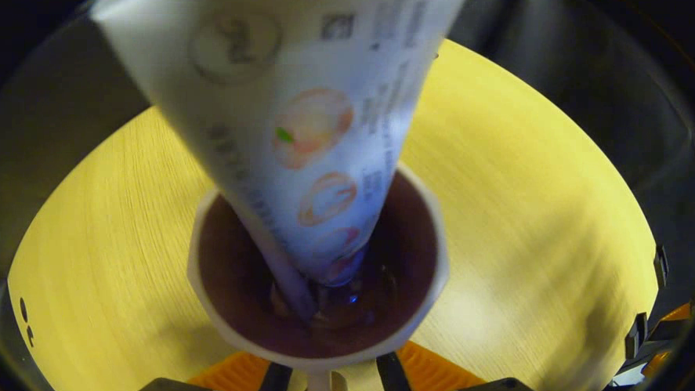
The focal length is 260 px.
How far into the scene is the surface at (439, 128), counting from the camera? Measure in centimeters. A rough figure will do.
22 centimeters
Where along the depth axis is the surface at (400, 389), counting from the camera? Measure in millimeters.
66 millimeters
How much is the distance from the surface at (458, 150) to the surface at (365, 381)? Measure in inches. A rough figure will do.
9 inches
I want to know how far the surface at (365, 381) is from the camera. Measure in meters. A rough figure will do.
0.12 meters
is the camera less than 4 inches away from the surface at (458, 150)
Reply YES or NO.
NO
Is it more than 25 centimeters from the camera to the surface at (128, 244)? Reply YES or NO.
NO
